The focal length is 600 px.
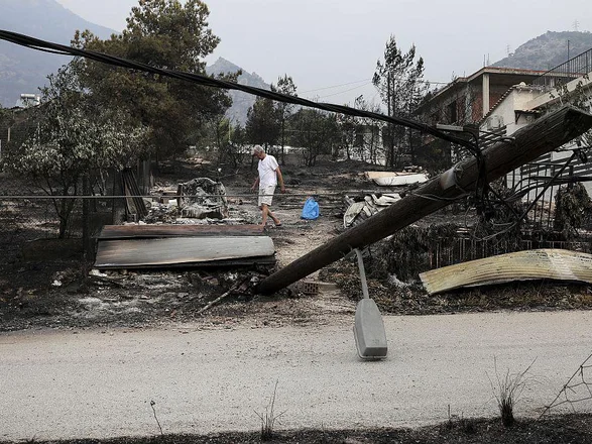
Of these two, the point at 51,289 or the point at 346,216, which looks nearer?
the point at 51,289

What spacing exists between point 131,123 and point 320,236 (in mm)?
10073

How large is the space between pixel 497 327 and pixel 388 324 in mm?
1269

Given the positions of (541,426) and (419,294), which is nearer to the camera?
(541,426)

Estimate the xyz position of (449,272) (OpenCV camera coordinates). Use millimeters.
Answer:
(2231, 741, 8733)

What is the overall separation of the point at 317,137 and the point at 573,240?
2024 cm

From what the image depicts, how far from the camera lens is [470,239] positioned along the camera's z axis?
9.14 m

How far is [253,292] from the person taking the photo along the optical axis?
8.24 m

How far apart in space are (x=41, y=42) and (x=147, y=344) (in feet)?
12.3

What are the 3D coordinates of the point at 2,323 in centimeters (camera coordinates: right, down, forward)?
(-354, 122, 729)

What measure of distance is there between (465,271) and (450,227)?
907 millimetres

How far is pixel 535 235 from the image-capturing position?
932 cm

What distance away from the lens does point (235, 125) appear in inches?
1335

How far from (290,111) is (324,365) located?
2575 centimetres

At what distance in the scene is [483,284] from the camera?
8418mm

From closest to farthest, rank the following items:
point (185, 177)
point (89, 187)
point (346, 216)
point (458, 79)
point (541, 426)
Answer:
1. point (541, 426)
2. point (89, 187)
3. point (346, 216)
4. point (185, 177)
5. point (458, 79)

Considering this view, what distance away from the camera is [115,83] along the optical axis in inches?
838

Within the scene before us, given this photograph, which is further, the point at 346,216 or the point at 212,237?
the point at 346,216

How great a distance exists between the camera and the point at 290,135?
98.2 ft

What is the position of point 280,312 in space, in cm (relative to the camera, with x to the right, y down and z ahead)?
(-20, 116, 776)

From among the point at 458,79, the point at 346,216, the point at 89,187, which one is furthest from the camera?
the point at 458,79

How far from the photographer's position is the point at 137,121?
21136 mm

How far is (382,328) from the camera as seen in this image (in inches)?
220
